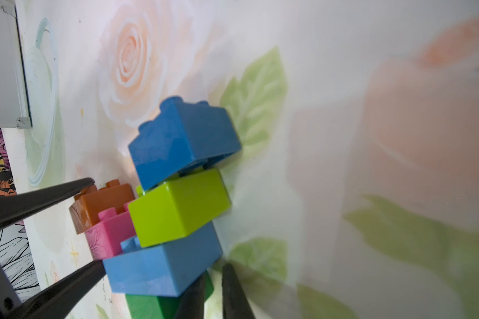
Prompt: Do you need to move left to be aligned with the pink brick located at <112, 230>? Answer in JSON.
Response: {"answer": true}

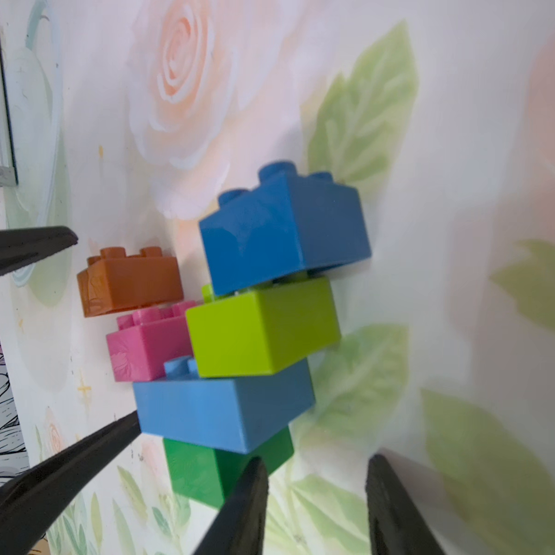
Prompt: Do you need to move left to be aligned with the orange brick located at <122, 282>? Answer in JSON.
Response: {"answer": true}

